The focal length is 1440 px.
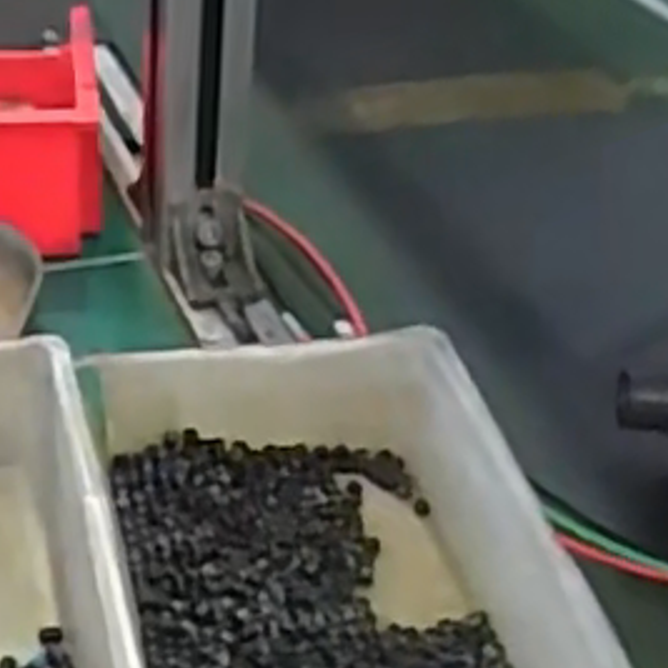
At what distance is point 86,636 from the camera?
0.457 meters

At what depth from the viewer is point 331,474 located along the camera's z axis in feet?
1.803

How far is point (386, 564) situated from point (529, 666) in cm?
7.1

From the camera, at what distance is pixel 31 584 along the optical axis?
48.6cm

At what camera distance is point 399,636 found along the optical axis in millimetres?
470

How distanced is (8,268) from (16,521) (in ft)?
0.527

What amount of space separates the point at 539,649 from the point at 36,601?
16.6cm

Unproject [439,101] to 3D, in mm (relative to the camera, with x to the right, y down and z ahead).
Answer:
(62, -137, 850)

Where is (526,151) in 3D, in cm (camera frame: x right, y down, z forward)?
(10.8, -10.3, 81.4)

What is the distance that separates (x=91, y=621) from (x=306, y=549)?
84 mm

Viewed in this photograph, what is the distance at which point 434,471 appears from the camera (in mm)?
539

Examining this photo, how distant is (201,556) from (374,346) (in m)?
0.105

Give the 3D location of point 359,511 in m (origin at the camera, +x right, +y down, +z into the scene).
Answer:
(0.009, 0.065, 0.530)

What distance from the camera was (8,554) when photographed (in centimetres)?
49.9

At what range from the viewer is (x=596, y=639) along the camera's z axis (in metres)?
0.433

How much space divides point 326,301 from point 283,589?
0.673 feet

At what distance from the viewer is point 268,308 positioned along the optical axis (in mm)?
651

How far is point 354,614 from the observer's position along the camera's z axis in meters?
0.478
